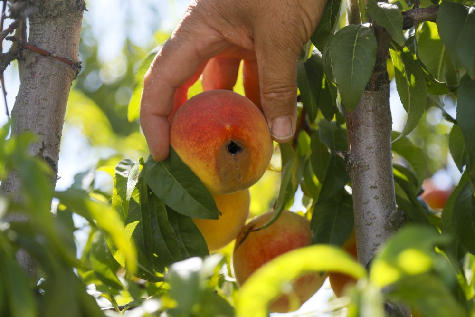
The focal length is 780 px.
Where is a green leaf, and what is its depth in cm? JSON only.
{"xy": [410, 87], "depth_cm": 55.3}
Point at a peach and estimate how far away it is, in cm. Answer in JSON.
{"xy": [222, 139], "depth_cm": 56.4}
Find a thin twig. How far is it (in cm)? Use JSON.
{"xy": [53, 55], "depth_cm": 54.7}
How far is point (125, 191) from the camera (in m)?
0.55
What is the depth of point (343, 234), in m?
0.58
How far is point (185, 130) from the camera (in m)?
0.57
